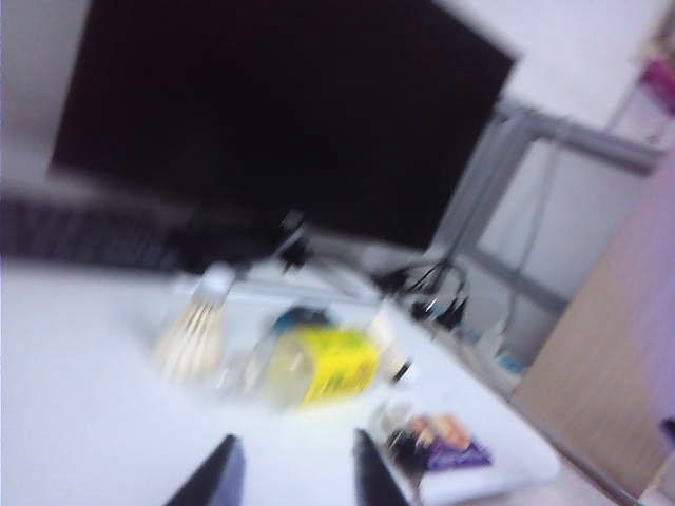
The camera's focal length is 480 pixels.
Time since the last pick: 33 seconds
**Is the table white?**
Yes, the table is white.

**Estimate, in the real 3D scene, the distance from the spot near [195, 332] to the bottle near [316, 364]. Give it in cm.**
around 10.6 cm

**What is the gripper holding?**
Nothing.

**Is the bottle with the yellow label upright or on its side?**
It is lying on its side.

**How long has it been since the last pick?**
It has been 33 seconds since the last pick.

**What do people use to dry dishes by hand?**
A dish towel.

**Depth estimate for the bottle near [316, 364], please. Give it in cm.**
around 40.9 cm

